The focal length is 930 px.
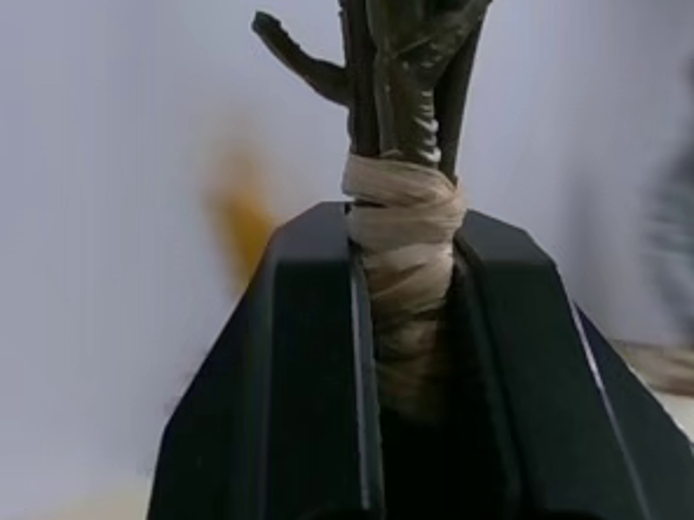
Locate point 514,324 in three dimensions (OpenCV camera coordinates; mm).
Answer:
(13, 5, 71)

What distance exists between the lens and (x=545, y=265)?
7.7 centimetres

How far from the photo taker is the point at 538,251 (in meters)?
0.079

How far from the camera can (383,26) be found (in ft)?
0.243

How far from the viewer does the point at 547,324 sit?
71 millimetres

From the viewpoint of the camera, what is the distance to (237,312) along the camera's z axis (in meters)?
0.073

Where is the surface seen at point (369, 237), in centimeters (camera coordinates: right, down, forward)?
(0.2, -0.2, 7.9)

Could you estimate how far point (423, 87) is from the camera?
0.076 meters

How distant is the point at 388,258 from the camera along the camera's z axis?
3.10 inches

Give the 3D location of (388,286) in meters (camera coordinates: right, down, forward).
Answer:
(0.003, 0.002, 0.078)

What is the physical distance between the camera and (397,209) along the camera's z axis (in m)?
0.079

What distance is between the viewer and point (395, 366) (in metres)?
0.077
